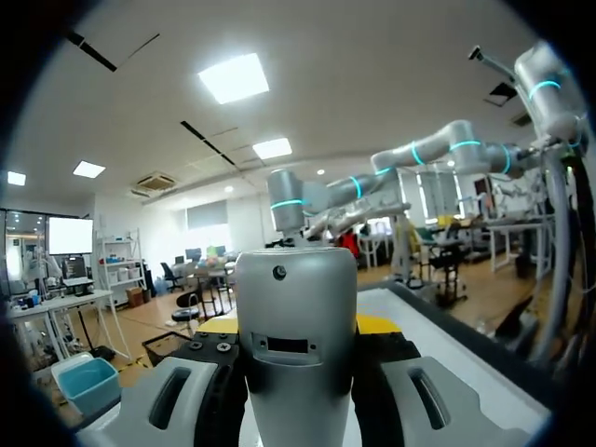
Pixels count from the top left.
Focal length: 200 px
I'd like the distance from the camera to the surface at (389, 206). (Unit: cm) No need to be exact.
191 cm
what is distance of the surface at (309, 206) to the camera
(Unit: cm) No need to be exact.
64 cm
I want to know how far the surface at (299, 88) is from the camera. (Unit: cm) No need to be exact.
184 cm
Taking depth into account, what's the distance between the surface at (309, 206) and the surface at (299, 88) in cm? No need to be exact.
195 cm
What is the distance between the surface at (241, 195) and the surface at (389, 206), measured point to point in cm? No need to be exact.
426 cm
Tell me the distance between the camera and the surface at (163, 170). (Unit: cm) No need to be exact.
297 cm
